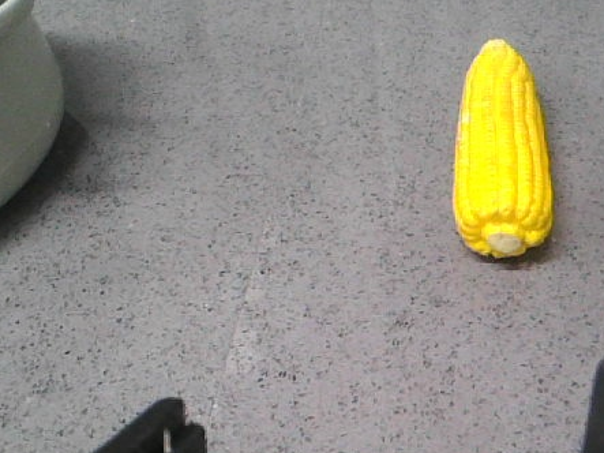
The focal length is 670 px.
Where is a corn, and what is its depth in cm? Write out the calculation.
Pixel: (501, 201)
Edges: (456, 148), (546, 148)
Size in the image = 546 - 456 = 90 px
True size ≈ 4.8 cm
Distance from the camera = focal length * true size / size in the image = 670 * 4.8 / 90 = 35.7 cm
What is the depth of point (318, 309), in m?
0.347
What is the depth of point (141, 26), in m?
0.543
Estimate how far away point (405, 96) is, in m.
0.467
